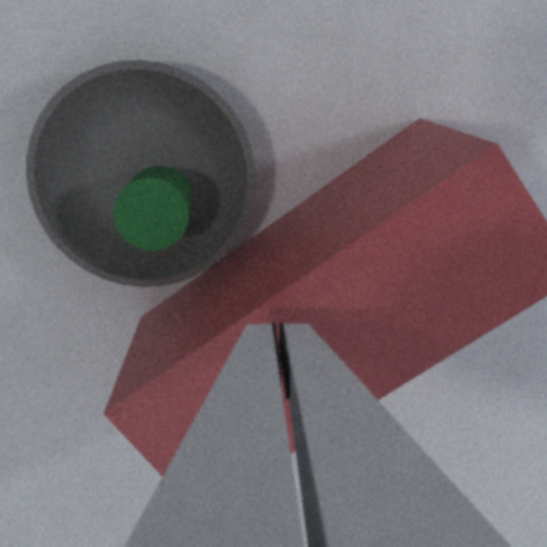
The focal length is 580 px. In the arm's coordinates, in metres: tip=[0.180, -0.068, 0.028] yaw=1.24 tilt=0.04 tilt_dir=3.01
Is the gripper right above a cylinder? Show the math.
Cylinder: pixel (155, 208)
Going straight down, the gripper lands at: (274, 318)
Offset right in the picture ≈ -0.039 m
Offset up in the picture ≈ 0.022 m
Picture right, in the arm's axes = (cos(yaw), sin(yaw)) = (cos(1.24), sin(1.24)) = (0.325, 0.946)
Picture up, in the arm's axes = (-sin(yaw), cos(yaw)) = (-0.946, 0.325)
Move = offset right × picture right + offset up × picture up = -0.039 × (0.325, 0.946) + 0.022 × (-0.946, 0.325) = (-0.033, -0.030) m
Target = tip + move = (0.180, -0.068) + (-0.033, -0.030) = (0.147, -0.098) m
Length of the move = √((-0.033)² + (-0.030)²) = 0.045 m
Lined up (within 0.02 m)? 0.045 ≥ 0.02, so no
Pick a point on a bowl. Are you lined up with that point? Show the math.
Bowl: pixel (124, 141)
Going straight down, the gripper lands at: (274, 318)
Offset right in the picture ≈ -0.053 m
Offset up in the picture ≈ 0.042 m
Picture right, in the arm's axes = (cos(yaw), sin(yaw)) = (cos(1.24), sin(1.24)) = (0.325, 0.946)
Picture up, in the arm's axes = (-sin(yaw), cos(yaw)) = (-0.946, 0.325)
Move = offset right × picture right + offset up × picture up = -0.053 × (0.325, 0.946) + 0.042 × (-0.946, 0.325) = (-0.057, -0.036) m
Target = tip + move = (0.180, -0.068) + (-0.057, -0.036) = (0.123, -0.104) m
Length of the move = √((-0.057)² + (-0.036)²) = 0.067 m
Lined up (within 0.02 m)? 0.067 ≥ 0.02, so no
